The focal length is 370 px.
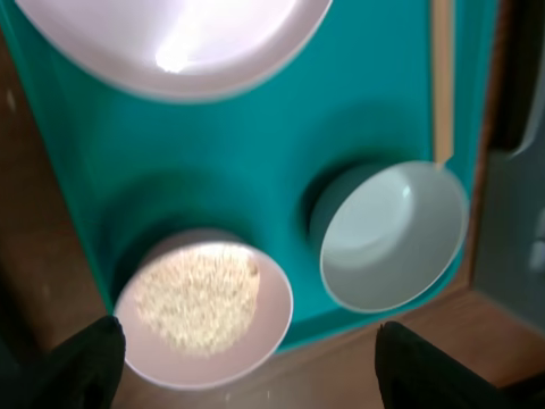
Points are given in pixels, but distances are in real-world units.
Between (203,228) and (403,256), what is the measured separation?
17.1cm

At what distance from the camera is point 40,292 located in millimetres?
253

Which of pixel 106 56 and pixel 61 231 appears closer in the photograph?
pixel 106 56

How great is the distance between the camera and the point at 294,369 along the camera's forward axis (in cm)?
36.5

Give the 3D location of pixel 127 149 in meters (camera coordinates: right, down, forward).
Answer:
(-0.093, -0.035, 0.233)

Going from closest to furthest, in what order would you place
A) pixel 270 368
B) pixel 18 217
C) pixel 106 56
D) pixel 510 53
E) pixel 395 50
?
pixel 106 56 < pixel 18 217 < pixel 395 50 < pixel 510 53 < pixel 270 368

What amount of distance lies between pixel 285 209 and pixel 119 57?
15.4 centimetres

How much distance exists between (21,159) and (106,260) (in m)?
0.09

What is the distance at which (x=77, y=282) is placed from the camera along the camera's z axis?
0.26 meters

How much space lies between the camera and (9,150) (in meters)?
0.21

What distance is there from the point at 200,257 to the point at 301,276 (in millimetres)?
92

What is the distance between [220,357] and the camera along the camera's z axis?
287mm

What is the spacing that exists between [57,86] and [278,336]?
8.65 inches

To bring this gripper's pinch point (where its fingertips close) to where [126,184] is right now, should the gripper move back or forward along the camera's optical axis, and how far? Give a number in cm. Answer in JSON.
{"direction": "forward", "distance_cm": 14.6}

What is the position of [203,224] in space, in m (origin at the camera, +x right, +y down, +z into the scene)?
(-0.051, 0.015, 0.269)

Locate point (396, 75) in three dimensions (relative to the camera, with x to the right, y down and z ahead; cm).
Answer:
(8.9, -9.3, 27.2)

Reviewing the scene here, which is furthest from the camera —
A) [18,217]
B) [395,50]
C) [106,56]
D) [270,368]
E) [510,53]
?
[270,368]

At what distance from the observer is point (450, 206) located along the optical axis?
0.940 feet

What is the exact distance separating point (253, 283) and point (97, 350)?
21.5 cm

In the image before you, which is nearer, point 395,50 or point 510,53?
point 395,50

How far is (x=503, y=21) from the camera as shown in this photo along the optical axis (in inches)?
11.16

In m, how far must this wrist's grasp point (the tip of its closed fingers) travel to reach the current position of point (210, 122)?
0.18

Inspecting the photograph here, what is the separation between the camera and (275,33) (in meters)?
0.23

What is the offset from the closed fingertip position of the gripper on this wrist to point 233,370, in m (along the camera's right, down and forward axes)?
(-0.024, 0.093, 0.184)

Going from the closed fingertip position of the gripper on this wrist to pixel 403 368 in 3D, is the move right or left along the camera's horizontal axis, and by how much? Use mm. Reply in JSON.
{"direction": "right", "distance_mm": 36}

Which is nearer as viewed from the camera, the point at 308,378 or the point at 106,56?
the point at 106,56

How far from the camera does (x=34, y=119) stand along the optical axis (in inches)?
8.31
